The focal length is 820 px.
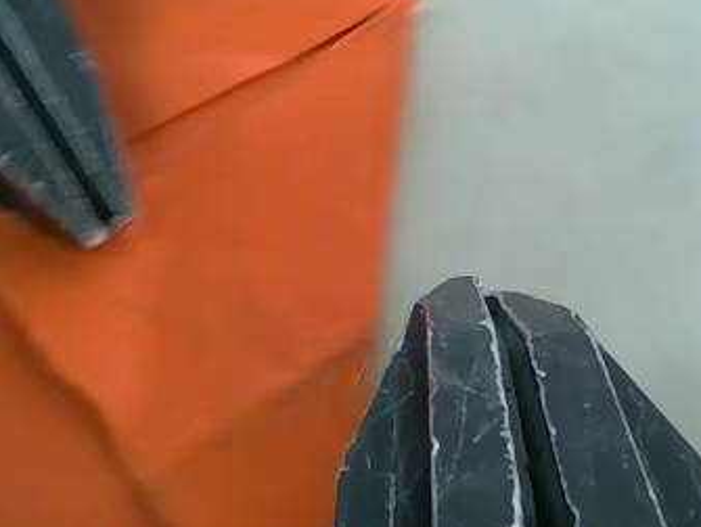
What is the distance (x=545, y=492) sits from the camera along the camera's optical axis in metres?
0.062

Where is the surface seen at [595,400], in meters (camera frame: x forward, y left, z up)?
(0.068, -0.021, -0.012)

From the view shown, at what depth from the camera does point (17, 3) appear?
0.341 feet

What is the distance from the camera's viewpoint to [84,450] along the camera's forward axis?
10.6 cm

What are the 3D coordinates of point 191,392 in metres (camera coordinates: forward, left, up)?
(0.108, 0.020, -0.016)

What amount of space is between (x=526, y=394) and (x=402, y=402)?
1.1 cm

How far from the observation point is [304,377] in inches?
4.30

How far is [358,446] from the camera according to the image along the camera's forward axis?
7.1cm

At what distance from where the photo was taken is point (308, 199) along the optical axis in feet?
0.397

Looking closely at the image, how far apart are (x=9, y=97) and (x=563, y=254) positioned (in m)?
0.079

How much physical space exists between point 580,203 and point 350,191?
3.7 cm

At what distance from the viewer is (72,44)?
109 millimetres

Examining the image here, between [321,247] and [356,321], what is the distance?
0.012m

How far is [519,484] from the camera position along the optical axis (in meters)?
0.062

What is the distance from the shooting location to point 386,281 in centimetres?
11.7

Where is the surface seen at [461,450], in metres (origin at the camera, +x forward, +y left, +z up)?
(0.064, -0.009, -0.014)

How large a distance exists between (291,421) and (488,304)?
0.115 ft
